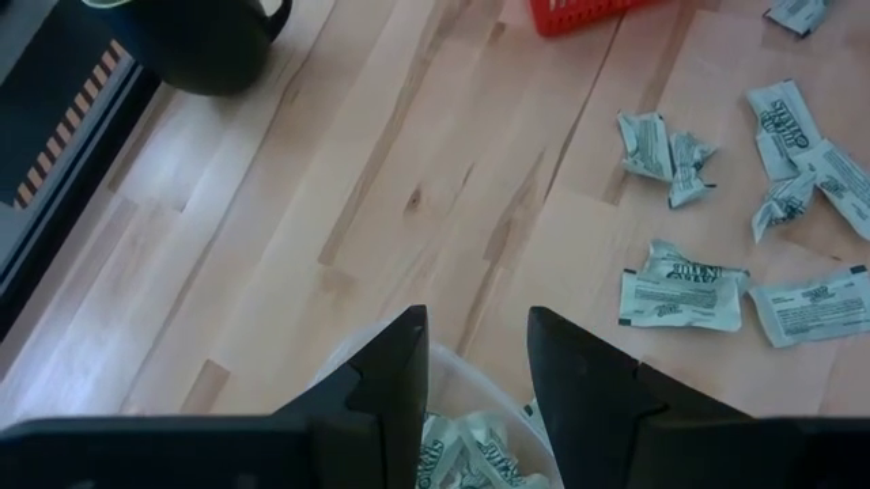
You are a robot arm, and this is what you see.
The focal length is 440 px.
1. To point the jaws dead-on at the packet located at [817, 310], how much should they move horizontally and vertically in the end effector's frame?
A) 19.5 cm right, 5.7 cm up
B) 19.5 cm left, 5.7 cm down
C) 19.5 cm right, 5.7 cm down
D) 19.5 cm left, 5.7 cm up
C)
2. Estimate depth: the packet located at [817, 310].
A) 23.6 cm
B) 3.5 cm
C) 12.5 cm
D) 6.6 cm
A)
